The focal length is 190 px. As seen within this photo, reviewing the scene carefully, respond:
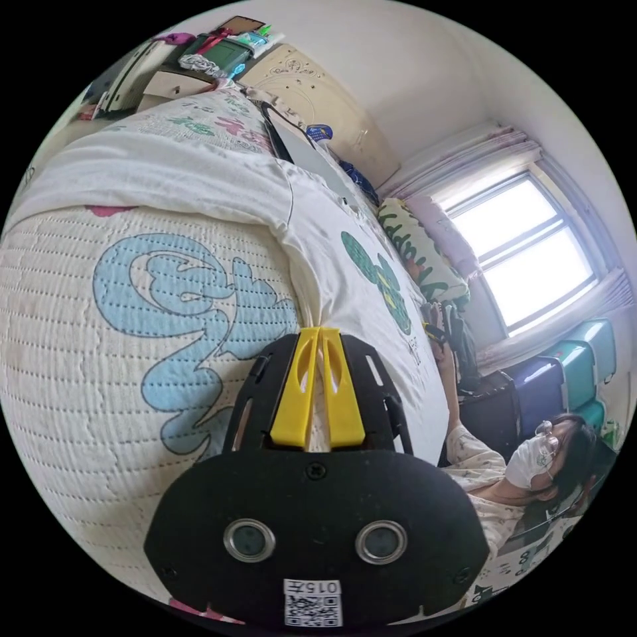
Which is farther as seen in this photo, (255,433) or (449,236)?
(449,236)

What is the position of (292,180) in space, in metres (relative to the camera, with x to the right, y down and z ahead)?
(-0.065, -0.308, 0.326)

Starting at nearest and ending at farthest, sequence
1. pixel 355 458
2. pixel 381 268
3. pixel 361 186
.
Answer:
pixel 355 458, pixel 381 268, pixel 361 186

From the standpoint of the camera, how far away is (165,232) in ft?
0.379

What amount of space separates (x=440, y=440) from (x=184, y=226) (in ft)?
2.235

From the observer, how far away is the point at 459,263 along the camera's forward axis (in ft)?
4.074

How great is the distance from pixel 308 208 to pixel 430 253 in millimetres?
1352

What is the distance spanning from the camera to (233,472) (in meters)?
0.043

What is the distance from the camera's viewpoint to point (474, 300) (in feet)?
5.243

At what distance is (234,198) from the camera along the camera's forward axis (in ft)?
0.621

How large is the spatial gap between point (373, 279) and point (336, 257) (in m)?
0.146

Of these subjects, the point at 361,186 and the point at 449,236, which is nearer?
the point at 449,236

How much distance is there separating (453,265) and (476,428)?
1.265m

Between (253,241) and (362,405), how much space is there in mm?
201

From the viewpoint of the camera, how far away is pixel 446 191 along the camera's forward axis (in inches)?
62.39

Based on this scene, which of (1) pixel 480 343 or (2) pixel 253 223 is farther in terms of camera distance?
(1) pixel 480 343

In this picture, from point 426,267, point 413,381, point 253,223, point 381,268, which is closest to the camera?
point 253,223

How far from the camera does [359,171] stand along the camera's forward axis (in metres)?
2.079

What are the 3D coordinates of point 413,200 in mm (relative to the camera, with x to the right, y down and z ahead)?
(937, -1295, 1541)

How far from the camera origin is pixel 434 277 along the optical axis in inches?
48.99

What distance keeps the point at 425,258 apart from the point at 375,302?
4.145 feet

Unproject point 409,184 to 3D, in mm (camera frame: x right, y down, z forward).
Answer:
(1158, -1874, 1895)

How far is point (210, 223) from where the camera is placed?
157mm
